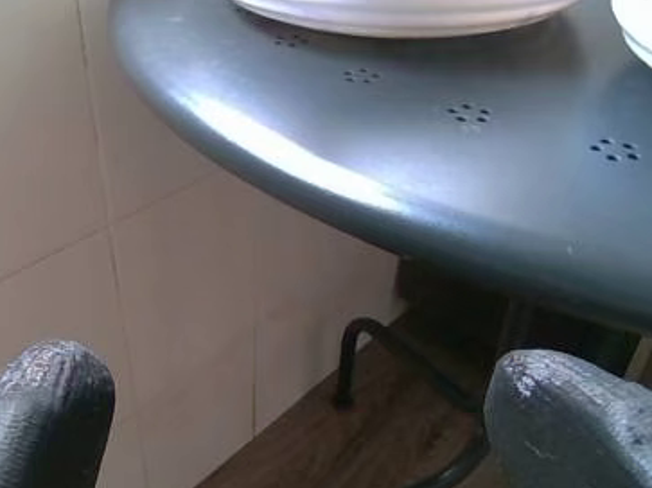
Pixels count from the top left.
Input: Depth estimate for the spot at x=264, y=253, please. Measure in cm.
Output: It's 83.8 cm away.
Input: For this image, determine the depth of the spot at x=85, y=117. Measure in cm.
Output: Approximately 55.5 cm.
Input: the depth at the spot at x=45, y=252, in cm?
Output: The spot at x=45, y=252 sits about 57.5 cm away.
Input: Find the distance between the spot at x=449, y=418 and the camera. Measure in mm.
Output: About 1058 mm.
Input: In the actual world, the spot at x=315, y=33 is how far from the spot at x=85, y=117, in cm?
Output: I'd say 27.7 cm.
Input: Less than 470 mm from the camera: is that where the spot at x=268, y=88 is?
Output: Yes.
